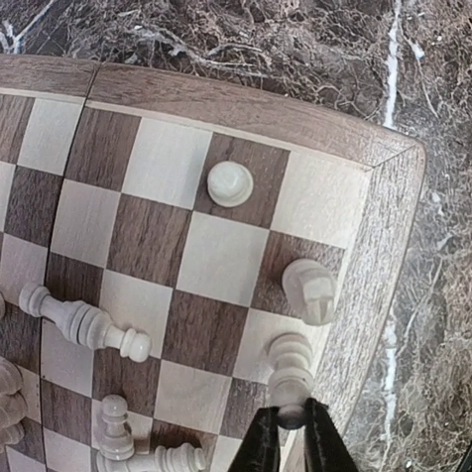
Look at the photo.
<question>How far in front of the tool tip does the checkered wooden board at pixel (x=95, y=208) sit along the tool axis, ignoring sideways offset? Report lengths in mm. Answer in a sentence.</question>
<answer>In the gripper's forward direction, the gap from the tips to the checkered wooden board at pixel (x=95, y=208) measures 51 mm.</answer>
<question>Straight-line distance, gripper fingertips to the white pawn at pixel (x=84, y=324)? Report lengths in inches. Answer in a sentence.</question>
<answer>Measured from the fingertips, the white pawn at pixel (x=84, y=324) is 3.2 in away.</answer>
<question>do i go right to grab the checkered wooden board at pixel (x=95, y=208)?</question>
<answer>No</answer>
